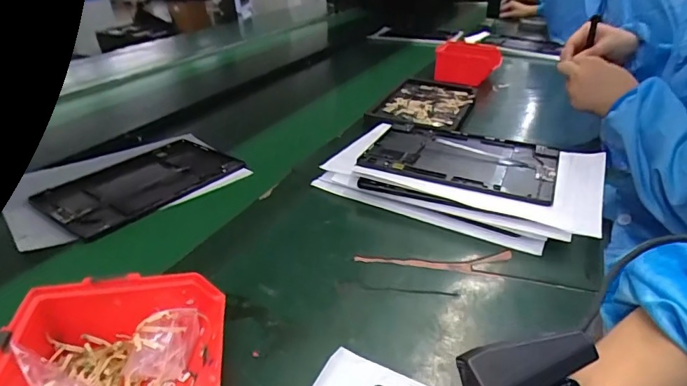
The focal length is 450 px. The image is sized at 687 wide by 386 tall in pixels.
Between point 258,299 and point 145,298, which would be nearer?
point 145,298

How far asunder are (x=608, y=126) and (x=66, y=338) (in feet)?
2.196

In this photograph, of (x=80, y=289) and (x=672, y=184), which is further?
(x=672, y=184)

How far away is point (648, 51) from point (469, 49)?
335mm

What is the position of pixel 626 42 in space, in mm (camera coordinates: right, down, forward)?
(453, -241, 720)

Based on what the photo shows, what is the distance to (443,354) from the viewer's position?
35.6 centimetres

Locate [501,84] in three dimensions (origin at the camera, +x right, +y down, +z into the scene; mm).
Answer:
(336, -231, 954)

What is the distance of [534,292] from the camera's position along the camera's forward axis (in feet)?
1.385

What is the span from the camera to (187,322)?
13.43 inches

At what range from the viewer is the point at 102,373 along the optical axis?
327 mm

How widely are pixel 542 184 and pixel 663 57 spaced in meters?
0.427

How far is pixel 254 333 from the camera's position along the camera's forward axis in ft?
1.223

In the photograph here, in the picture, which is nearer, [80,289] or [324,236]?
[80,289]

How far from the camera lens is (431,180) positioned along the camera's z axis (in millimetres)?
539

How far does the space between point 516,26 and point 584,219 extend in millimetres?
1203

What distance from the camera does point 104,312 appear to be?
1.096 ft

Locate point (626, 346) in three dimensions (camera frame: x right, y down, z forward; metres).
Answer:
(0.175, 0.095, 0.279)

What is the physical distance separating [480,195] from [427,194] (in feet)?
0.198

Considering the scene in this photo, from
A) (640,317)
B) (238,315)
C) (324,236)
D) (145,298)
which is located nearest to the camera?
(640,317)

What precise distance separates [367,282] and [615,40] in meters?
0.590

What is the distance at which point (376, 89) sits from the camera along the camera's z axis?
1199 millimetres

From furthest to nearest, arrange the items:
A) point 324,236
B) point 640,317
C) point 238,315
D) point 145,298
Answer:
point 324,236
point 238,315
point 145,298
point 640,317

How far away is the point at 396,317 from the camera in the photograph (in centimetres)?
39.3
